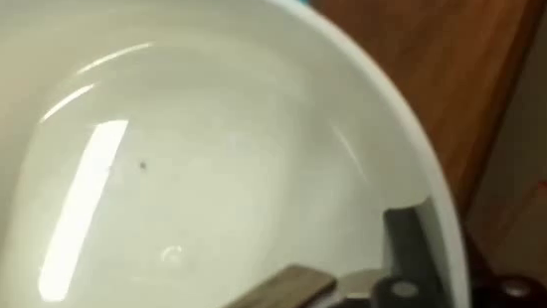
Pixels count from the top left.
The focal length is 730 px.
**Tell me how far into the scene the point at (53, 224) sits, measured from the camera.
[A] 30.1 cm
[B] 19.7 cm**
B

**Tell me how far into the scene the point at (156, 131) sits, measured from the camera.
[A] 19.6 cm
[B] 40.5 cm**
A

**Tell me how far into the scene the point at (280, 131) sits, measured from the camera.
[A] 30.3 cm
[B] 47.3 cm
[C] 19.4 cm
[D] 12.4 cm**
C

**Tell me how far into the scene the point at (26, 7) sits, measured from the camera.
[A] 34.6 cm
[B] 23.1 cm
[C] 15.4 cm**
C

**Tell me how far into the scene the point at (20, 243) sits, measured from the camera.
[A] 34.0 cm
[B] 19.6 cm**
B

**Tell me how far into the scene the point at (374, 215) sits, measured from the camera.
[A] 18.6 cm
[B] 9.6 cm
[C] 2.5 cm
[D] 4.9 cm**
A

